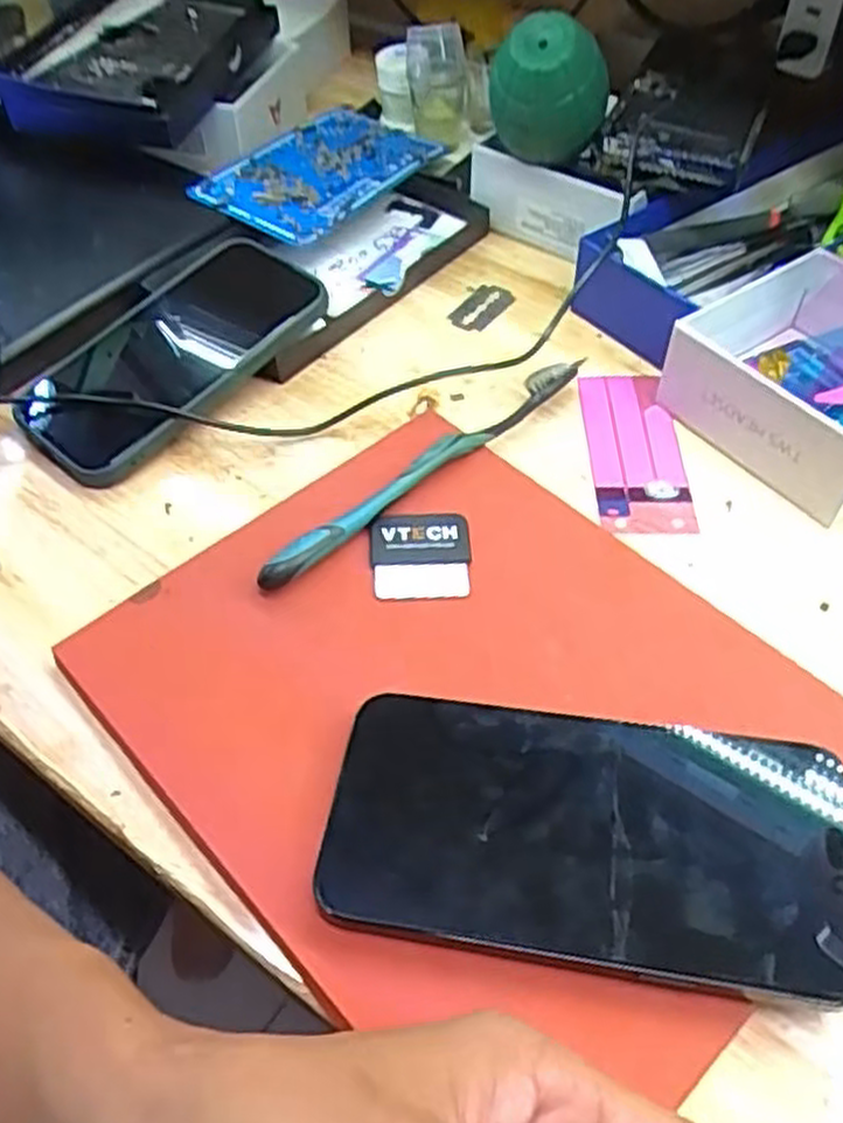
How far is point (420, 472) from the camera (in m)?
0.373
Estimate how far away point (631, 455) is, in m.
0.403
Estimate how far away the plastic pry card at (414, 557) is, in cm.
35.0
